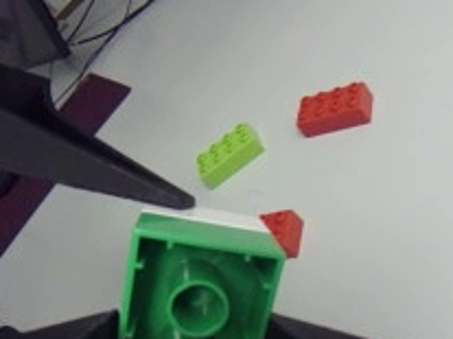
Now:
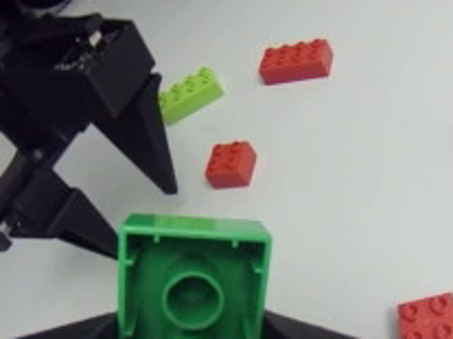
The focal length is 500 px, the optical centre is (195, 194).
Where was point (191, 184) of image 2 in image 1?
hidden
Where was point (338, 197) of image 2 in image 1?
[390, 266]
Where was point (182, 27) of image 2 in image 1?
[215, 78]
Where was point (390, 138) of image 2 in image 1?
[441, 193]
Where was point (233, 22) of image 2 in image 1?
[265, 65]
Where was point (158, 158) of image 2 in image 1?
hidden
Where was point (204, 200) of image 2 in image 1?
hidden
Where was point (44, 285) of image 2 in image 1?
out of view
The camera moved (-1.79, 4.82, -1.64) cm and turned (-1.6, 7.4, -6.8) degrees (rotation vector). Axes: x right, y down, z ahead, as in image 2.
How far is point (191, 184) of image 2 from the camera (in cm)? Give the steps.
Same point in image 1: hidden, so can't triangulate
Depth by eye ≈ 42.2 cm
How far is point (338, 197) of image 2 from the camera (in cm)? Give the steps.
Same point in image 1: (390, 266)
Lens distortion: too large to triangulate
Depth by eye ≈ 33.6 cm
